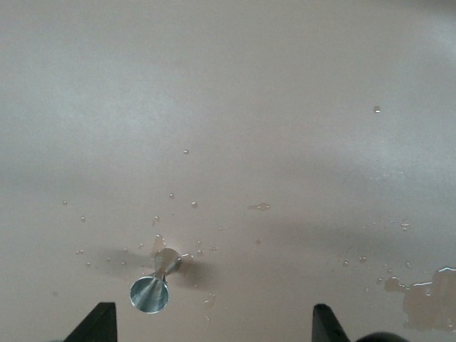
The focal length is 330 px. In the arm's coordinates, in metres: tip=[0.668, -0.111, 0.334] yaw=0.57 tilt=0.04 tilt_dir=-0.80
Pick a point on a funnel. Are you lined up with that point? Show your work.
Funnel: at (150, 290)
Spot straight below the gripper: (227, 208)
Offset right in the image ~ -0.095 m
Offset up in the image ~ -0.084 m
Image right, in the arm's axes = (cos(yaw), sin(yaw)) = (cos(0.57), sin(0.57)) = (0.842, 0.540)
Image up, in the arm's axes = (-sin(yaw), cos(yaw)) = (-0.540, 0.842)
Move = offset right * image right + offset up * image up = -0.095 * (0.842, 0.540) + (-0.084) * (-0.540, 0.842) = (-0.035, -0.122) m
Target = tip + move = (0.668, -0.111) + (-0.035, -0.122) = (0.633, -0.233) m
Distance to move = sqrt((-0.035)**2 + (-0.122)**2) = 0.127 m
Lined up (within 0.02 m)? 0.127 >= 0.02, so no
